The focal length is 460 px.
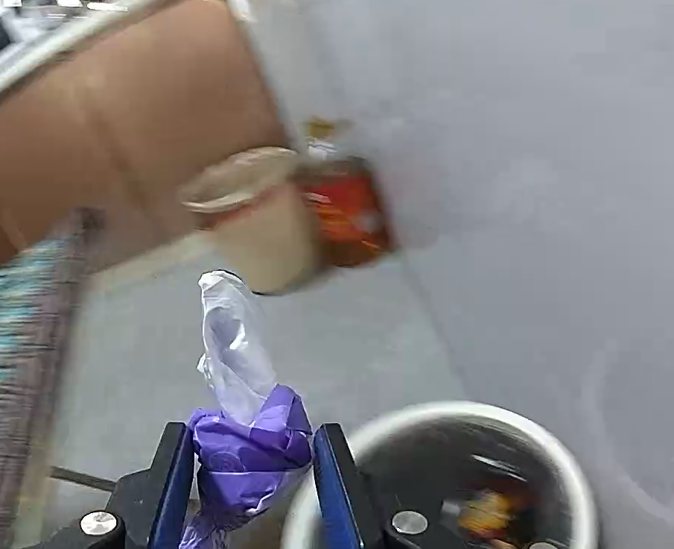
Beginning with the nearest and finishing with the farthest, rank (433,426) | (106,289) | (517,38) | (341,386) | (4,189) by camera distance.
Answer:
(517,38) → (433,426) → (341,386) → (4,189) → (106,289)

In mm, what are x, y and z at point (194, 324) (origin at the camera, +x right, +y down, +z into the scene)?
(-357, 123, 1104)

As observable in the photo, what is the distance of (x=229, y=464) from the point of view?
105mm

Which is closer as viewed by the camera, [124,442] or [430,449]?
[430,449]

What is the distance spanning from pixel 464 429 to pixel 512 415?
0.048 m

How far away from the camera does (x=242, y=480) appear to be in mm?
104

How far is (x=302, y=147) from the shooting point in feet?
3.480

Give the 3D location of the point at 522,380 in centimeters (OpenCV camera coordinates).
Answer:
(20.6, 10.9, 46.2)

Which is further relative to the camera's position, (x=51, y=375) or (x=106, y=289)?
(x=106, y=289)

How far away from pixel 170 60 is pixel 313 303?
727mm

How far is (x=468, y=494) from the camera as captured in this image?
1.384 ft

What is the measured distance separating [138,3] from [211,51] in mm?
239

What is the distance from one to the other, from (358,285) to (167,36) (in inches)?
31.35

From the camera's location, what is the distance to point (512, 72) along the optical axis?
261mm

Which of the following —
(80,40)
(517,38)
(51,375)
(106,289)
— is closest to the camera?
(517,38)

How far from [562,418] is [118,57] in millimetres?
1218

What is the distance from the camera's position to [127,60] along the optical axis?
102.1cm

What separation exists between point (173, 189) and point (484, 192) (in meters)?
1.041

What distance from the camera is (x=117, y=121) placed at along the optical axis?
1100mm

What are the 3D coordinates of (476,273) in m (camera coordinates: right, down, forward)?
(0.165, -0.004, 0.523)

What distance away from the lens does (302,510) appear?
358 millimetres

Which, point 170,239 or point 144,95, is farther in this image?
point 170,239

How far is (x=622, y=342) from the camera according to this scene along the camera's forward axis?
0.786 ft
